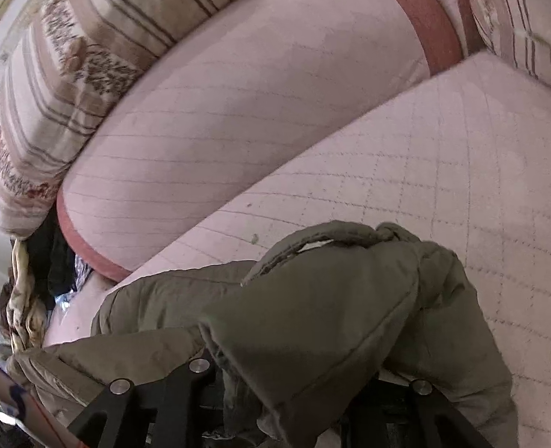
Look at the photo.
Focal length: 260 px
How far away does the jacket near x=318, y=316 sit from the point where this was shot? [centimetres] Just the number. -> 7.6
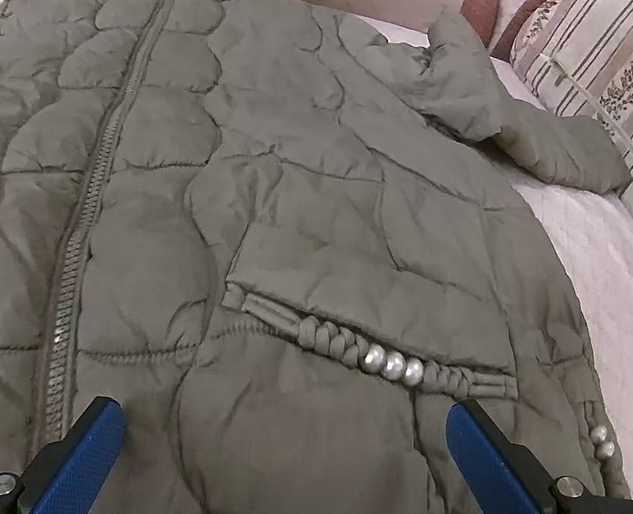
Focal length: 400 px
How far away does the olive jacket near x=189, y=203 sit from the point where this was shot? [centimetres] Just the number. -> 16.9
